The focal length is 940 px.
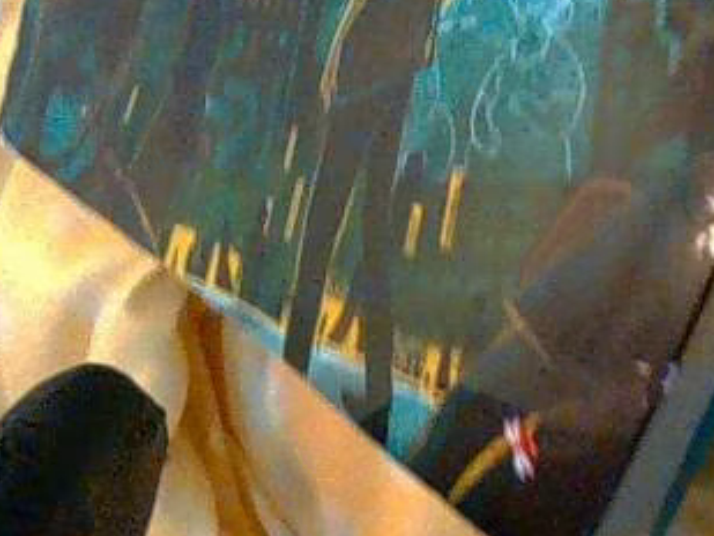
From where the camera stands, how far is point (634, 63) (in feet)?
0.26

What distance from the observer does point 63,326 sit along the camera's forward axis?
0.515ft

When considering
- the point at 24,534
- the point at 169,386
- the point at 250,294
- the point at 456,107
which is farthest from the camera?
the point at 169,386

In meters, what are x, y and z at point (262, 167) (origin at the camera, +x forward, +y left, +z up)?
(0.118, 0.012, 0.012)

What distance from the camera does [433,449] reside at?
8.7 cm

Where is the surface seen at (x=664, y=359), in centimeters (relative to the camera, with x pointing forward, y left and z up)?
(7.5, -2.5, -0.8)

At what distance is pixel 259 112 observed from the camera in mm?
119

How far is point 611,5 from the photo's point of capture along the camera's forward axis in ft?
0.26

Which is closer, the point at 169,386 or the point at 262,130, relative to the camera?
the point at 262,130

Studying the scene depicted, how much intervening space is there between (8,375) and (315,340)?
8.3 centimetres

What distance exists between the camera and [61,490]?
7.7cm

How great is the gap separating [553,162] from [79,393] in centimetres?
5.0

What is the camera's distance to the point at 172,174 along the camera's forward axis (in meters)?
0.13

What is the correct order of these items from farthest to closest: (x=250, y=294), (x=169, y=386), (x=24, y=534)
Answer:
(x=169, y=386) → (x=250, y=294) → (x=24, y=534)

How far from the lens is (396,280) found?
0.322ft

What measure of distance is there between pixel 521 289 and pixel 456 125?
19 mm

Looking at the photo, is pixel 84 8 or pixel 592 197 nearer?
pixel 592 197

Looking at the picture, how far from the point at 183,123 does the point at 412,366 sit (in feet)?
0.19

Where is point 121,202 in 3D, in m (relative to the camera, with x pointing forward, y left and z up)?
(0.144, 0.035, 0.010)

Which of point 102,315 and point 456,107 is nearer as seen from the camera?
point 456,107

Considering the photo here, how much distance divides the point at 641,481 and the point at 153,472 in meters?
0.05

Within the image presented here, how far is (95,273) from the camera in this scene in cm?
15.5
